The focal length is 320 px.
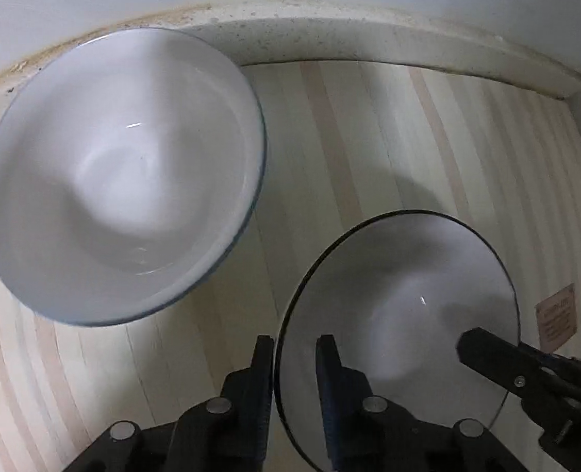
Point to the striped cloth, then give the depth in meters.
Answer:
(368, 138), 0.175 meters

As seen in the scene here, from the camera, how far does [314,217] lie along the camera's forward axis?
0.535ft

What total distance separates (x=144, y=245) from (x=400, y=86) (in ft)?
0.61

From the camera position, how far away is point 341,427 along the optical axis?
0.222ft

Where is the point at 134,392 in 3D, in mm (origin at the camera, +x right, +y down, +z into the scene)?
(-80, 79, 132)

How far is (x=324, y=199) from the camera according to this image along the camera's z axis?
6.51 inches

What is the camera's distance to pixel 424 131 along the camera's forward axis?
0.608ft

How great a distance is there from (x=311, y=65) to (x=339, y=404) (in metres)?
0.18

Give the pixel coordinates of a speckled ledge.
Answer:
(316, 36)

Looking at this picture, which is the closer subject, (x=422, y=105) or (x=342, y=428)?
(x=342, y=428)

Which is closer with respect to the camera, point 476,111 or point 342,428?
point 342,428

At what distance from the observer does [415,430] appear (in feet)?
0.20

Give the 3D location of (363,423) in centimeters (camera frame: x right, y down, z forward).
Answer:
(1.9, 4.7, 6.8)

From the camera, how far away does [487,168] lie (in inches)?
7.61

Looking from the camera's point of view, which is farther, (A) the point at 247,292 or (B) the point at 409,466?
(A) the point at 247,292

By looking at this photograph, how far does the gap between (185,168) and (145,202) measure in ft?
0.09

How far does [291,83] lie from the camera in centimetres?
17.3

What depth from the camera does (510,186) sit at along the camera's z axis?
0.20 metres
